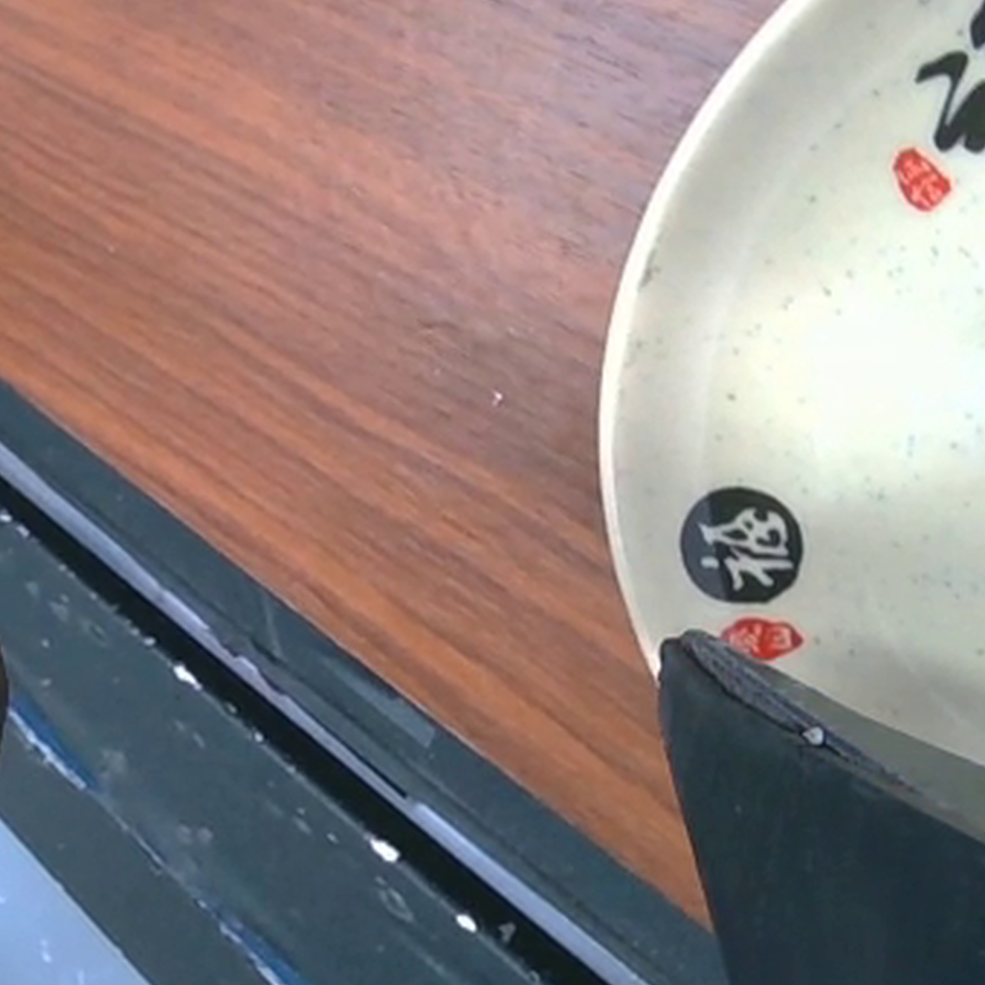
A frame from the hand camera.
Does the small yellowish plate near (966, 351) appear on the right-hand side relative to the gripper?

Yes

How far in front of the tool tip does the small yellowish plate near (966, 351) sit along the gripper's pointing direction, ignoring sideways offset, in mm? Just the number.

25

